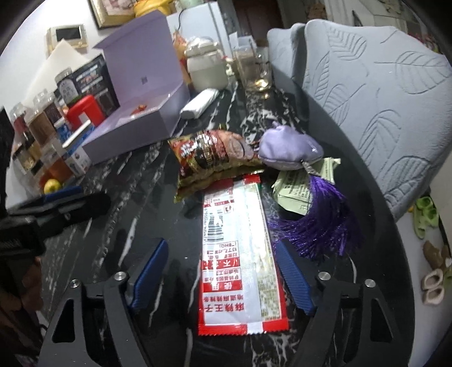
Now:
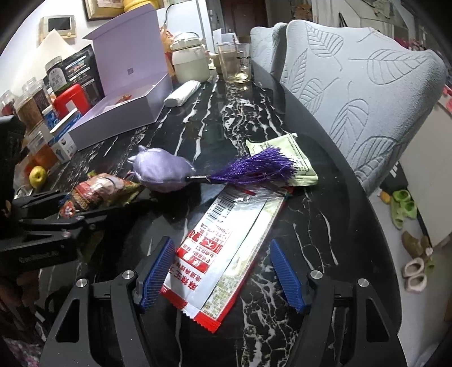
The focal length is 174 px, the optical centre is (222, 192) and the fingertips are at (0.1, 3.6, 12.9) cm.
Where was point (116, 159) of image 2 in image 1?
[130, 178]
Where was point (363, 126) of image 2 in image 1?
[395, 142]
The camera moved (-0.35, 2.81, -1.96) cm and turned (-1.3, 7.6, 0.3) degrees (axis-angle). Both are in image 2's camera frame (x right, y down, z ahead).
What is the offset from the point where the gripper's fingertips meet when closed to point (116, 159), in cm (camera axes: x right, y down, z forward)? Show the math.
Match in image 1: (130, 178)
Lens distortion: too large to triangulate
Estimated depth ≈ 23.4 cm
Right of the camera ≈ -16.6 cm
Down from the camera ≈ -5.3 cm
From the fingertips = (right, down, depth) - fingertips = (-16.6, -5.3, 23.4) - (0.1, 3.6, 12.9) = (-16.7, -8.9, 10.5) cm
Is that point where the fingertips would close? no
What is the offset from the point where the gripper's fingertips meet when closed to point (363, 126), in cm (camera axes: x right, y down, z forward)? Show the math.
Match in image 1: (395, 142)
Lens distortion: too large to triangulate
Estimated depth ≈ 17.7 cm
Right of the camera ≈ 20.4 cm
Down from the camera ≈ -9.6 cm
From the fingertips = (right, down, depth) - fingertips = (20.4, -9.6, 17.7) - (0.1, 3.6, 12.9) = (20.3, -13.2, 4.8) cm
Is that point where the fingertips would close? no
